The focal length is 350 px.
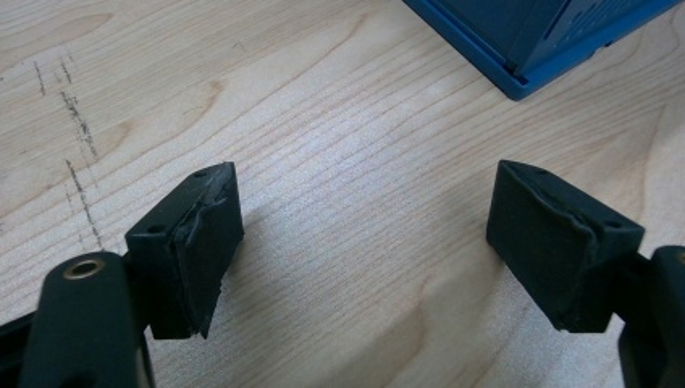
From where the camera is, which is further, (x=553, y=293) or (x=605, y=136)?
(x=605, y=136)

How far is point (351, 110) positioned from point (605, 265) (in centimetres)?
8.8

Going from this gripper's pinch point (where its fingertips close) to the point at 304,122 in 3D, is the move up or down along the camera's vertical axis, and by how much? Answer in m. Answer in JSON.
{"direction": "up", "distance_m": 0.021}

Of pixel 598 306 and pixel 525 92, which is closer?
pixel 598 306

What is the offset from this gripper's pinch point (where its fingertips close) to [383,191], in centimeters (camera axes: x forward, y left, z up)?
(0.4, -0.8, -0.4)

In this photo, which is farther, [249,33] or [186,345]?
[249,33]

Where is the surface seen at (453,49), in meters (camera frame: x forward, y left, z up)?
(0.139, -0.044, 0.058)

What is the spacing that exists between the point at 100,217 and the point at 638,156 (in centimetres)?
17.7

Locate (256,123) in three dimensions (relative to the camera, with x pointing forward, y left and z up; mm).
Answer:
(123, 30, 25)

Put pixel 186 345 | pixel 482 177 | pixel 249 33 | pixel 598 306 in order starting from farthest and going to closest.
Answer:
pixel 249 33, pixel 482 177, pixel 186 345, pixel 598 306

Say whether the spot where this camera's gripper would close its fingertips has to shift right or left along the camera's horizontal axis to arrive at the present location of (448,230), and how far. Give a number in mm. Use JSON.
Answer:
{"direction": "right", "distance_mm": 27}

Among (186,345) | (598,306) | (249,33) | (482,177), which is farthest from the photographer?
(249,33)

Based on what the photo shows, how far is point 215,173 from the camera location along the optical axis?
0.087m

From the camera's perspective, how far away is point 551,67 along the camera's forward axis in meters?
0.126

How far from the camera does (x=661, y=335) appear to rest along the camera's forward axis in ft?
0.178

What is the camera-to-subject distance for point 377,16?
146 mm

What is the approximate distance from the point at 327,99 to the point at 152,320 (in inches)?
3.53

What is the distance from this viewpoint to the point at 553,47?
11.9 cm

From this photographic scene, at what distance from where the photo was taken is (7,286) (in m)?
0.099

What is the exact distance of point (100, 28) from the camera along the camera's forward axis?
5.60 inches

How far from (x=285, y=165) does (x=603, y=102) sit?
11.8 cm

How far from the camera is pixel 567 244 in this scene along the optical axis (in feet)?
0.214

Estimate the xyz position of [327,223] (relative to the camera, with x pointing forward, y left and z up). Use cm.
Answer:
(10.7, 0.5, -0.9)

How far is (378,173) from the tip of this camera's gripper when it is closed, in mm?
10

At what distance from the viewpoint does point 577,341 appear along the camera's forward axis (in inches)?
3.69

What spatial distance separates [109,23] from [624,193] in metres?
0.203

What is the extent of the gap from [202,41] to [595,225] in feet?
0.472
